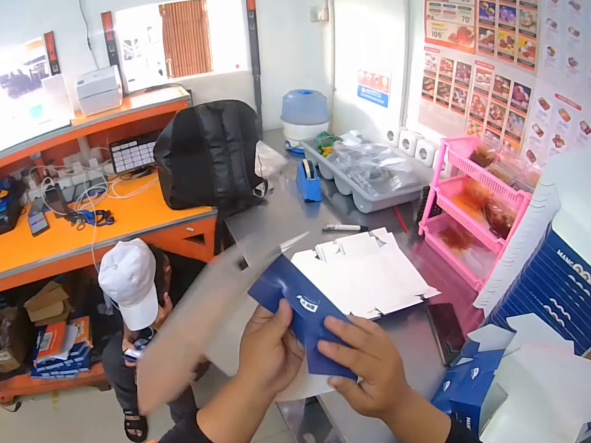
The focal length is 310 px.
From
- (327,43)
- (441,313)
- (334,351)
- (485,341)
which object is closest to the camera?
(334,351)

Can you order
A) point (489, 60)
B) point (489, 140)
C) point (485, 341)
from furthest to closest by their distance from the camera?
point (489, 140) > point (489, 60) > point (485, 341)

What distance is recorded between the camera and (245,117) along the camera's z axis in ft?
3.329

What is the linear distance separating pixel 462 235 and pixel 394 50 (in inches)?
27.53

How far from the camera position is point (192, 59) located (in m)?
2.488

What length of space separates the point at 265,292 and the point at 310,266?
0.515 metres

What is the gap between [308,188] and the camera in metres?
1.079

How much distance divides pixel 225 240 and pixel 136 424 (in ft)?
3.192

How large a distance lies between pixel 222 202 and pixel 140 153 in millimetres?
529

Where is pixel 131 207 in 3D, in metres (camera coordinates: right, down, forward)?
(-0.583, -0.058, 1.002)

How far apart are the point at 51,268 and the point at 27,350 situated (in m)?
0.944

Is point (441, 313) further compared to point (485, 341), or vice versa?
point (441, 313)

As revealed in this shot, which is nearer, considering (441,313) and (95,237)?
(95,237)

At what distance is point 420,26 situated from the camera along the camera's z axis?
2.797 ft

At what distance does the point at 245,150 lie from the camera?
1029 millimetres

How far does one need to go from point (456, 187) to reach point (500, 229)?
0.202 meters

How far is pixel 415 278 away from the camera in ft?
2.473

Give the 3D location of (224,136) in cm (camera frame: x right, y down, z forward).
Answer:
(-22.9, -28.6, 99.0)

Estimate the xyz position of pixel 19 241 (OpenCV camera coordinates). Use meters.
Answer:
(-1.031, 0.059, 0.826)

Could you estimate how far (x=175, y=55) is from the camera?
2.412 m

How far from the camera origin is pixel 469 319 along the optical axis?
75.4 cm

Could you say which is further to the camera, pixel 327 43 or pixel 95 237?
pixel 327 43

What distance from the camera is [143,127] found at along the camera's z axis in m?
1.236
